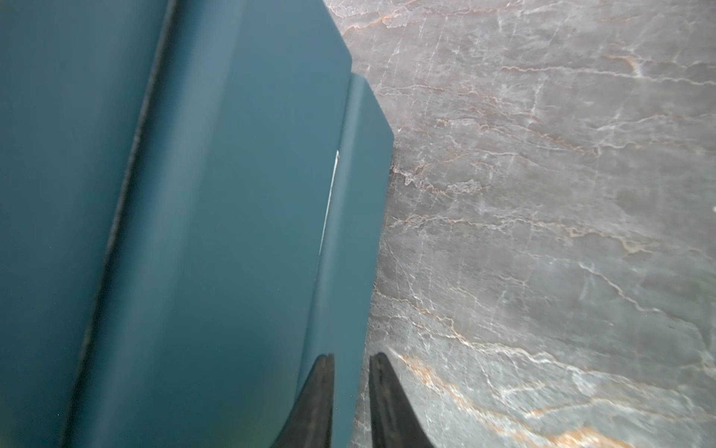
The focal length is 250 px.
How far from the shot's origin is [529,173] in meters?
0.157

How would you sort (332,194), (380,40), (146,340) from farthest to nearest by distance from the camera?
(380,40)
(332,194)
(146,340)

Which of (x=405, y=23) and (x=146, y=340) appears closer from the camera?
(x=146, y=340)

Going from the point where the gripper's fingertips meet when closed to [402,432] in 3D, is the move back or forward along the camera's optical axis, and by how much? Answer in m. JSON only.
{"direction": "back", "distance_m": 0.036}

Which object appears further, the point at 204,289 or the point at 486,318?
the point at 486,318

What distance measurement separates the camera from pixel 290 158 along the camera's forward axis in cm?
9.7

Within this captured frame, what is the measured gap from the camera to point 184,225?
6.5 centimetres

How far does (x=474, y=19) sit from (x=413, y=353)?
23.4cm

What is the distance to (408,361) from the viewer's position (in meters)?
0.167

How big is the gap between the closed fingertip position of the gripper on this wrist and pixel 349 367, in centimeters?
5.9

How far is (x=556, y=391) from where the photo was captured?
0.133 meters

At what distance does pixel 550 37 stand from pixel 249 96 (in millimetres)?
202

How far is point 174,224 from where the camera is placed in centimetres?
6.4

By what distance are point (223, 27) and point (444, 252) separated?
157 mm

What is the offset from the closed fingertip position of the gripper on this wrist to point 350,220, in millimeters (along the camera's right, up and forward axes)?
(-1, 52, 42)

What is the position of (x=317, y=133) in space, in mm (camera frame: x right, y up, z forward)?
(-15, 37, 111)

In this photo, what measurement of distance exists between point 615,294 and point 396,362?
12.6 centimetres

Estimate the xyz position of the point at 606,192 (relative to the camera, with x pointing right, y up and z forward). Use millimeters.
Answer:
(142, 16, 139)

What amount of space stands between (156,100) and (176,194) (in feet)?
0.081

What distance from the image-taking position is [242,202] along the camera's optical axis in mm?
79

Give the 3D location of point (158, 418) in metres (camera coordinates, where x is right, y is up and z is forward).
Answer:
(-0.049, -0.046, 0.063)

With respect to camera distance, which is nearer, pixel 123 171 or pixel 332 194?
pixel 123 171

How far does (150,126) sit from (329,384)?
0.280 ft

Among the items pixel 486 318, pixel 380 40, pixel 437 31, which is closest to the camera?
pixel 486 318

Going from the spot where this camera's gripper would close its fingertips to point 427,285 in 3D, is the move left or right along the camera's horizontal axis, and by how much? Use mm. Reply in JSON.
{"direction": "right", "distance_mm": 52}

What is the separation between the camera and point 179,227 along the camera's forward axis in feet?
0.211

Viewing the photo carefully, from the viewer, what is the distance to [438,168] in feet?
0.598
